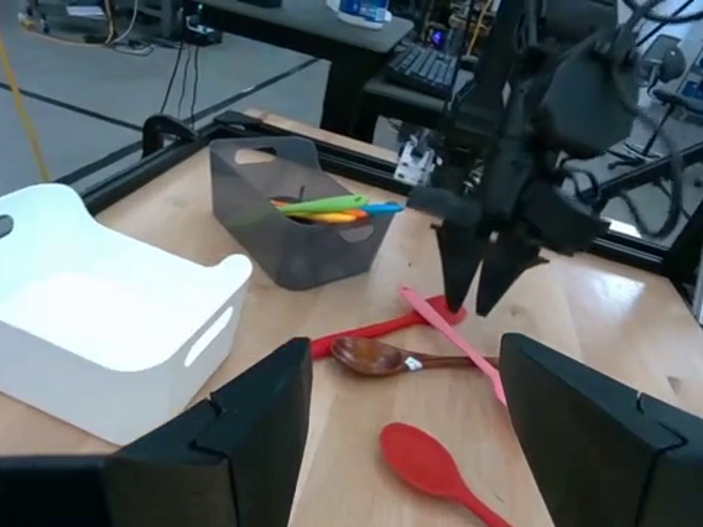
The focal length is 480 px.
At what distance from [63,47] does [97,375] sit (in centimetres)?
439.9

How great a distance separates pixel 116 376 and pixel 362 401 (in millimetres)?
187

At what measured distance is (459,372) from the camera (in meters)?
0.426

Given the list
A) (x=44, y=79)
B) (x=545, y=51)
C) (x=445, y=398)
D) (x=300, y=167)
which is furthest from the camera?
(x=44, y=79)

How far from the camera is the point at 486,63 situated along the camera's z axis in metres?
0.600

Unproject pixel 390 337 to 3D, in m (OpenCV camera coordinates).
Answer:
(0.037, 0.070, 0.446)

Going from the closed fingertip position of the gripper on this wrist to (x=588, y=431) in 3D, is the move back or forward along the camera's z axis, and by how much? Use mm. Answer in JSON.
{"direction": "back", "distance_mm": 39}

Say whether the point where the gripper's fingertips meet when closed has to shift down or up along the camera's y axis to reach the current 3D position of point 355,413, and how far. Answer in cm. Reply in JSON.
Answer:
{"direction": "down", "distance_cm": 9.5}

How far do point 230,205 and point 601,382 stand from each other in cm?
47.3

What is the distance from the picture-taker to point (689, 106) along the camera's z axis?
4442 mm

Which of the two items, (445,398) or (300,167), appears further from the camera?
(300,167)

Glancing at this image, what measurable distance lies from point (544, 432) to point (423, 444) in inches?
10.80

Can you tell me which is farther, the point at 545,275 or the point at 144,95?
the point at 144,95

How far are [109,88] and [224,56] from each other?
1.333 meters

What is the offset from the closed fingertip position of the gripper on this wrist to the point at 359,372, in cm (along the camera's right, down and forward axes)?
(-0.5, 7.2, 29.0)

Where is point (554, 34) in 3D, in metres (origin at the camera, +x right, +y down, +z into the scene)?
(0.160, -0.180, 0.370)

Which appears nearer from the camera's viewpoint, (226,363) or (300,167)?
(226,363)

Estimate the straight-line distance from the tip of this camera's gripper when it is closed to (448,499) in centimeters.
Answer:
25.3

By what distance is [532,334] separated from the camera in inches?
19.65

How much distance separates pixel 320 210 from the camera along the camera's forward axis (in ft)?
1.433

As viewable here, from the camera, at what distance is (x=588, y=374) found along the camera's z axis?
0.081 m

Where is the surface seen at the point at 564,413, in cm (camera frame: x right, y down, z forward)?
(3.5, 2.5, 7.7)

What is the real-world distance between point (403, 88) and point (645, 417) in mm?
1019

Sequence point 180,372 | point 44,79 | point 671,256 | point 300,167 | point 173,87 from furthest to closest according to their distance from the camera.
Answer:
point 173,87
point 44,79
point 671,256
point 300,167
point 180,372

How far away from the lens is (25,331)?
25.8 cm

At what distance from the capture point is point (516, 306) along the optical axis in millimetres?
537

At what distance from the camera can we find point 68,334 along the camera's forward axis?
0.361m
